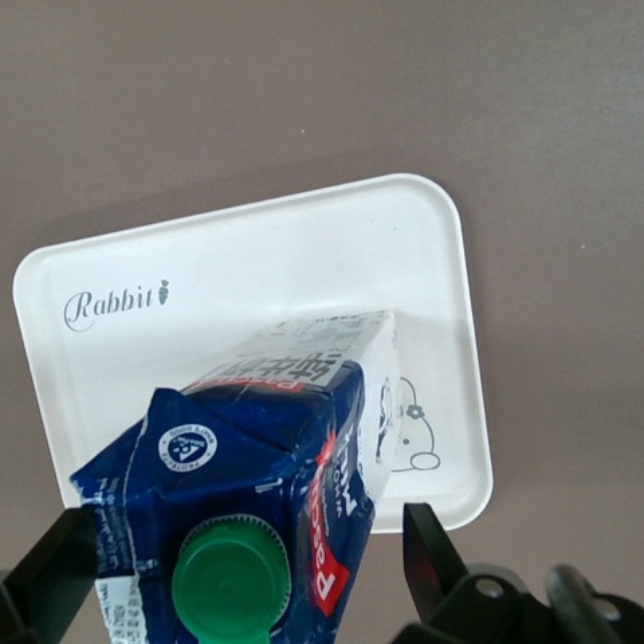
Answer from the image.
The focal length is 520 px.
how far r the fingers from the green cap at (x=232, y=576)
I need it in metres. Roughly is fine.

Roughly 0.04 metres

